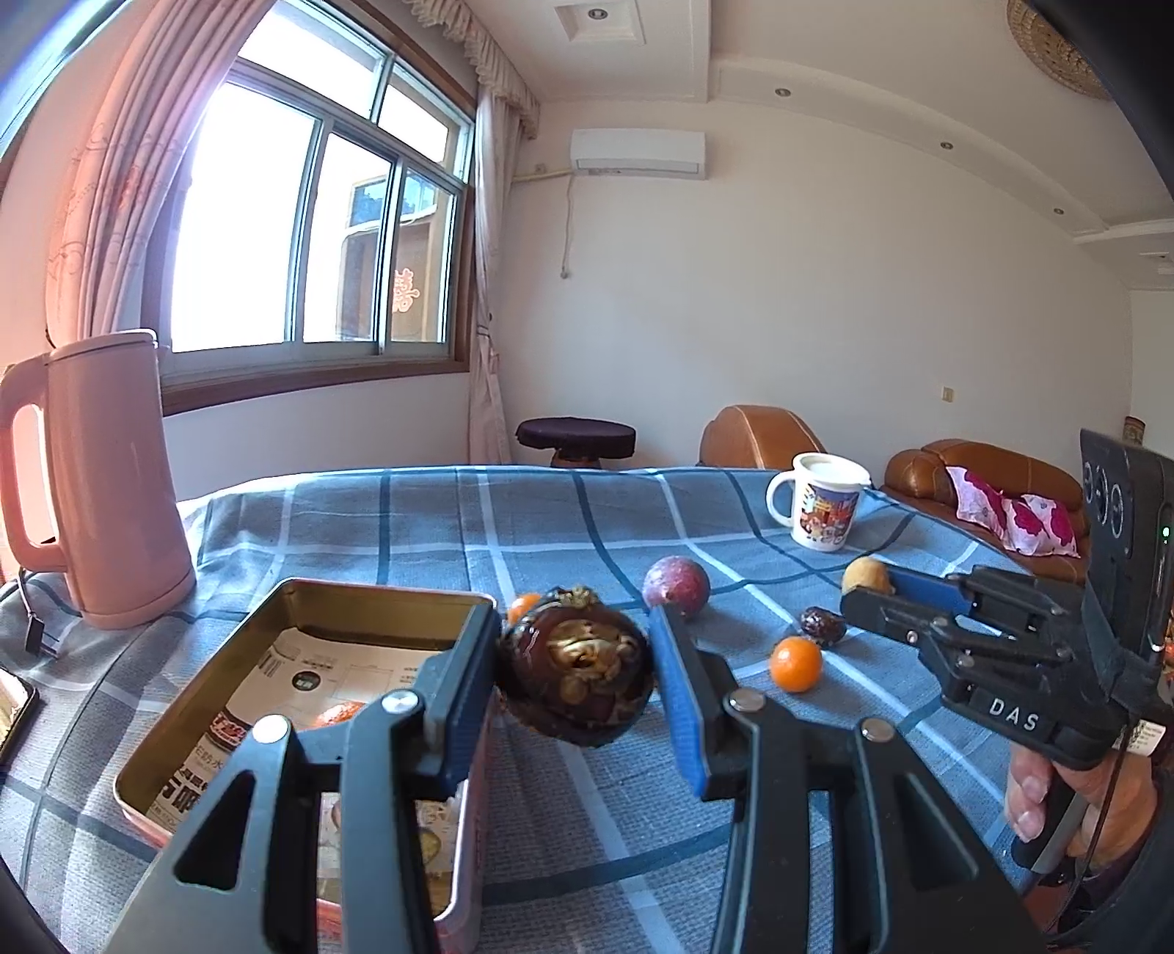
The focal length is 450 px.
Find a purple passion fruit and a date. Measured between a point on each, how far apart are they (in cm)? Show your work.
Purple passion fruit: pixel (676, 582), depth ~ 32.1 cm
Date: pixel (822, 626), depth ~ 29.6 cm
Difference in the image plane ~ 12.0 cm
Depth difference = 32.1 - 29.6 = 2.5 cm
Distance = sqrt(difference in the image plane**2 + depth difference**2) = sqrt(12.0**2 + 2.5**2) = 12.3 cm
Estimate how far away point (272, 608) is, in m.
0.24
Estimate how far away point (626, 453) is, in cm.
222.0
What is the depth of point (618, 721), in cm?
10.1
